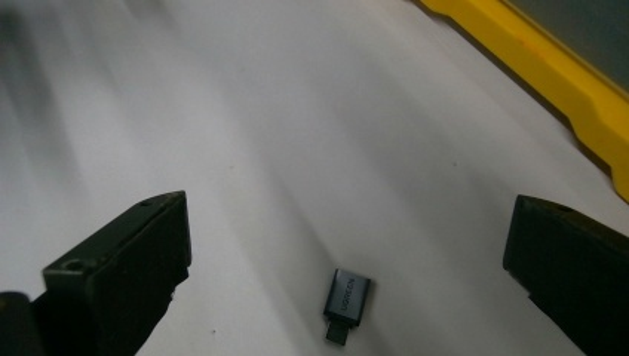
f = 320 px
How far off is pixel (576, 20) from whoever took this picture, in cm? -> Around 12.4cm
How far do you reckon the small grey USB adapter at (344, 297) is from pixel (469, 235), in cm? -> Around 5.9cm
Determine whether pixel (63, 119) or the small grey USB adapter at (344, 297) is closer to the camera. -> The small grey USB adapter at (344, 297)
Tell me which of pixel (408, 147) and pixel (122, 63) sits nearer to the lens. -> Pixel (408, 147)
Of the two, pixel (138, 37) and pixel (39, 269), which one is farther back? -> Pixel (138, 37)
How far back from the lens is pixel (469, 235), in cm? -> Around 13.5cm
